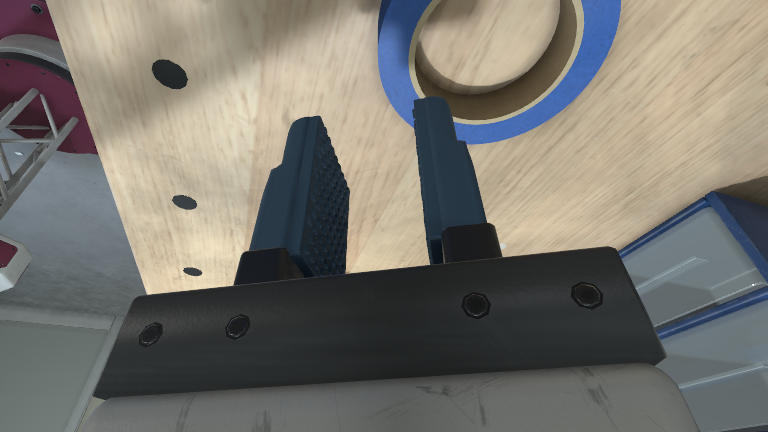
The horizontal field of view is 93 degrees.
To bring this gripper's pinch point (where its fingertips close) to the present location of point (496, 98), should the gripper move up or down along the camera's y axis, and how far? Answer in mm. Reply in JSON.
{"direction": "up", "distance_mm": 47}

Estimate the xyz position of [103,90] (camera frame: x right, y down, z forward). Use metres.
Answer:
(-0.167, -0.075, 0.219)

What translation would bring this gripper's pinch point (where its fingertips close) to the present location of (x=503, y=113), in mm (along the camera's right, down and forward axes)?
(70, -35, 79)

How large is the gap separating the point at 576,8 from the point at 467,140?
0.270 ft

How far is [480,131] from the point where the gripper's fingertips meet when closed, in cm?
10.8

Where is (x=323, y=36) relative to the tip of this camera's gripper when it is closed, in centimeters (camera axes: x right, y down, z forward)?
(-3.0, -7.3, 6.6)

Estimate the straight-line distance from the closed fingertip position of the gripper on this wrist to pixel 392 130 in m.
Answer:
0.121

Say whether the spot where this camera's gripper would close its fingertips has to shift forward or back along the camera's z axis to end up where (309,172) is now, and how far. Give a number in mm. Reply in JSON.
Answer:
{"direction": "back", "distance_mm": 29}

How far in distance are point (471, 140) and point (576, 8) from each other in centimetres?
8.1

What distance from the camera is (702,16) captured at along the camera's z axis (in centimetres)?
19.0

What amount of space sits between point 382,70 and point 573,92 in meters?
0.103

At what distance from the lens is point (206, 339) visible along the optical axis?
0.221 ft

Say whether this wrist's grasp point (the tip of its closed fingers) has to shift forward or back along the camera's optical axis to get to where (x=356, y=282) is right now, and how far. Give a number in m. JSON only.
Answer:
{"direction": "back", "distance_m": 0.060}

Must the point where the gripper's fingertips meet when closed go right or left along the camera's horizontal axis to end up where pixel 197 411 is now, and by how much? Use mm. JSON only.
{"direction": "left", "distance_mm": 28}

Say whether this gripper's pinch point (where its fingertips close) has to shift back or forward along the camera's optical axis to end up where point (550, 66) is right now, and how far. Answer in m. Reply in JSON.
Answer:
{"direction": "forward", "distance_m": 0.067}

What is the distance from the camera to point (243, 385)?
0.200 ft

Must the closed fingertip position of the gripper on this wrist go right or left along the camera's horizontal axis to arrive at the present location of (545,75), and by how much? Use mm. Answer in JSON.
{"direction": "right", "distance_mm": 89}

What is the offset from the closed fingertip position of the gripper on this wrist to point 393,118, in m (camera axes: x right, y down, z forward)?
(0.008, -0.040, 0.108)

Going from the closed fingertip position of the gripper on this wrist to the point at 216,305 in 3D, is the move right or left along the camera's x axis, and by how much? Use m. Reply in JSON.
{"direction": "left", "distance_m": 0.030}

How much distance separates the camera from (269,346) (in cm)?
6.4
